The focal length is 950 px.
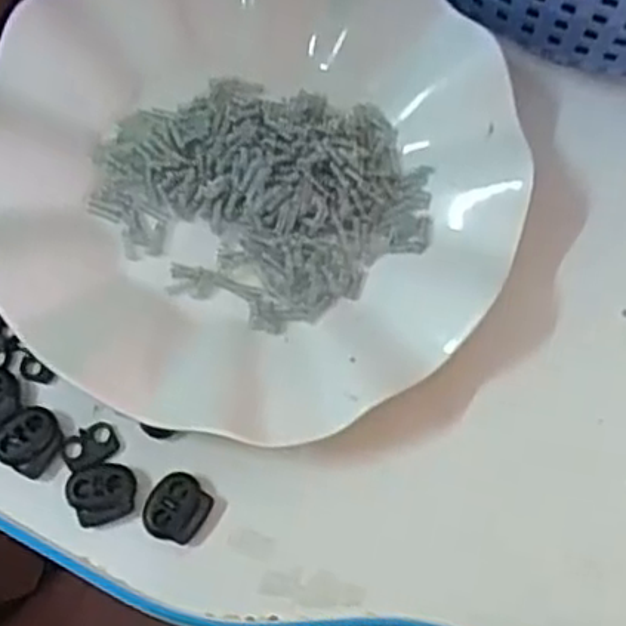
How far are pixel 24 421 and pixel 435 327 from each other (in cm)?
13.6

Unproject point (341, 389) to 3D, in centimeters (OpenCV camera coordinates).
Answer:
(0.9, 2.4, 29.3)

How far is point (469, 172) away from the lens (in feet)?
1.072

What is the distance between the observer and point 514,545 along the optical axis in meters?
0.298

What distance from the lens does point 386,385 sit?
11.46 inches

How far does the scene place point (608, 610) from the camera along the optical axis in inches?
11.55

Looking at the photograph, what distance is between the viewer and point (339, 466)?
30.4cm

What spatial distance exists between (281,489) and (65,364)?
3.09 inches

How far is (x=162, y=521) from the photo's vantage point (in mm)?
297

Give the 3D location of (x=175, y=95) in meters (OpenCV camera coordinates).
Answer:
(-0.050, -0.078, 0.348)

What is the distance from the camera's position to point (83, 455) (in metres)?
0.306

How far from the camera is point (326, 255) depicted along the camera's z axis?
320 mm

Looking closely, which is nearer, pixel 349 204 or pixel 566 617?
pixel 566 617

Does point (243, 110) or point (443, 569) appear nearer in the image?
point (443, 569)

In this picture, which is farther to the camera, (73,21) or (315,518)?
(73,21)

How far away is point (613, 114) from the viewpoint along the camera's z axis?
353 mm

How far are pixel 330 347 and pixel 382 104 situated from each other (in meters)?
0.096

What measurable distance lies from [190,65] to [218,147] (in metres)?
0.042

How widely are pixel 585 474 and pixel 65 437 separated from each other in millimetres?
169

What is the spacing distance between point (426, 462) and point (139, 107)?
161 mm

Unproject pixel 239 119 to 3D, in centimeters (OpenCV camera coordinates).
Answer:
(-2.5, -6.6, 33.2)
